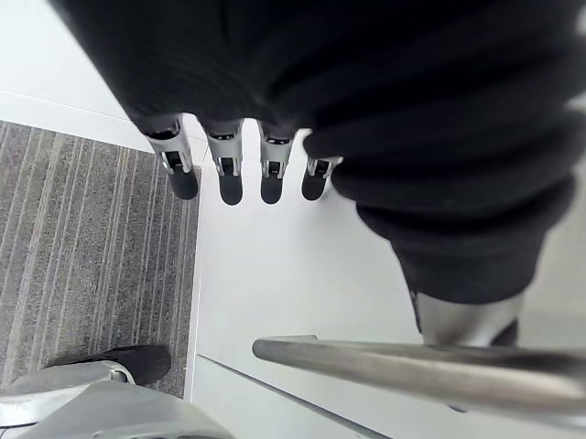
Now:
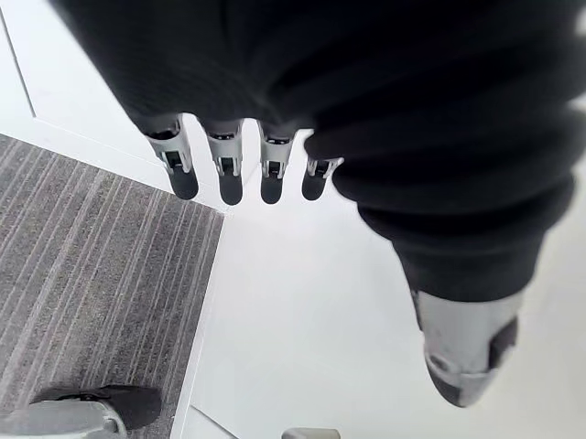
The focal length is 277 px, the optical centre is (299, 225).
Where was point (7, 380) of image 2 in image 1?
[13, 357]
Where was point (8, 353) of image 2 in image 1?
[7, 331]
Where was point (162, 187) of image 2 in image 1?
[128, 145]
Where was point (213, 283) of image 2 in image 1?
[201, 238]
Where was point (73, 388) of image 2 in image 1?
[80, 355]
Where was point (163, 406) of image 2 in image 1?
[173, 360]
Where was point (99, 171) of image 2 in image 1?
[56, 135]
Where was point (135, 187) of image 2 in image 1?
[99, 147]
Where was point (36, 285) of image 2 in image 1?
[18, 263]
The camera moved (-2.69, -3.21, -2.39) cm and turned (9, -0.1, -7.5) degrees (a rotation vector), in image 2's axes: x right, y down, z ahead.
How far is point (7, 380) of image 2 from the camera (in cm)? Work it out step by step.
In image 1: (13, 357)
Lens distortion: too large to triangulate
Depth: about 43.1 cm
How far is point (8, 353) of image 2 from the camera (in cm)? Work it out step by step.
In image 1: (7, 331)
Lens distortion: small
Corrected for the turn = (7, 331) rotated by (-9, 0.1, 7.5) degrees = (-26, 341)
Disparity in x = -26 - 8 = -34 px
Pixels from centre = -26 - 299 = -325 px
Depth = (focal length * move right - pixels from centre * move ahead) / disparity = (277 * (-2.69) - (-325) * (-2.39)) / (-34) = (-745.13 - 776.75) / (-34) = -1521.88 / (-34) = 44.8 cm
